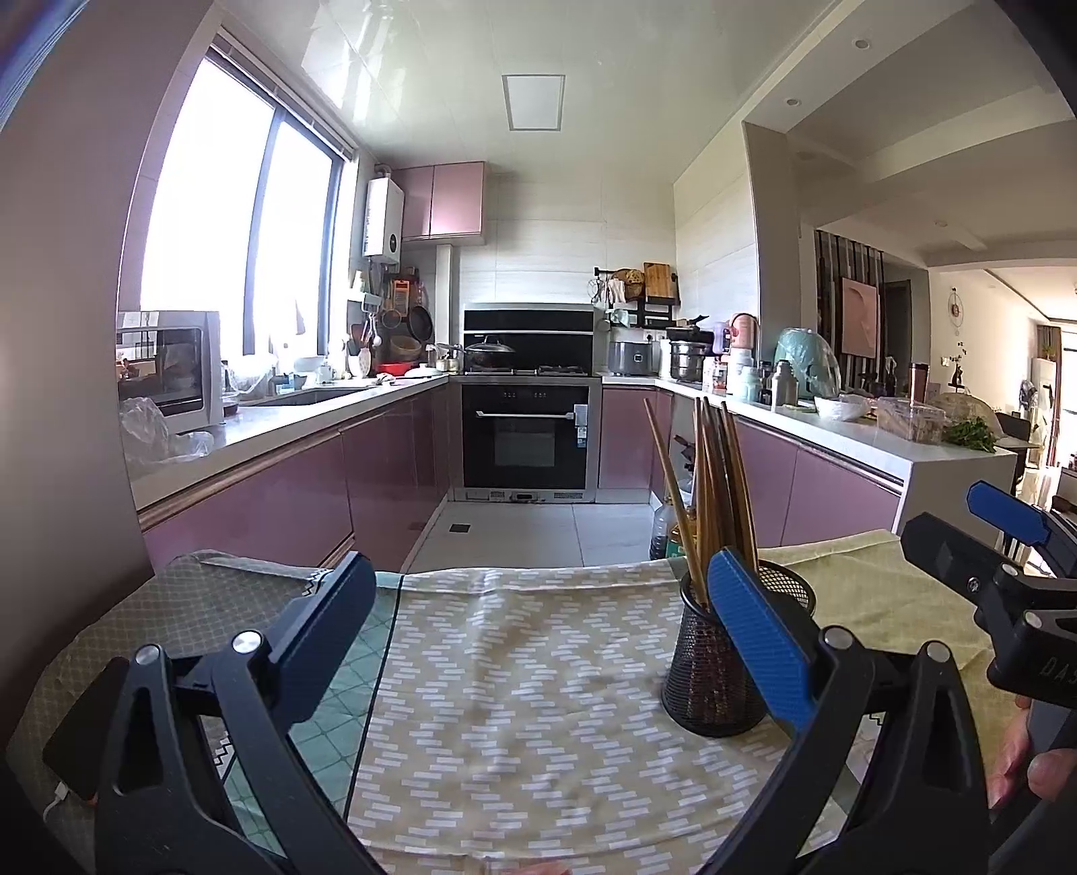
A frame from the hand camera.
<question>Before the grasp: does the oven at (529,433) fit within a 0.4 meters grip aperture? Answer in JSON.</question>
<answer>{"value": false}</answer>
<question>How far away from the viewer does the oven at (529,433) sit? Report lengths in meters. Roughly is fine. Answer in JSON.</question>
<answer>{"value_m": 2.5}</answer>
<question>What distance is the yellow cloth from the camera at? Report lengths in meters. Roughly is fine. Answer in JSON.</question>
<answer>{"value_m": 0.4}</answer>
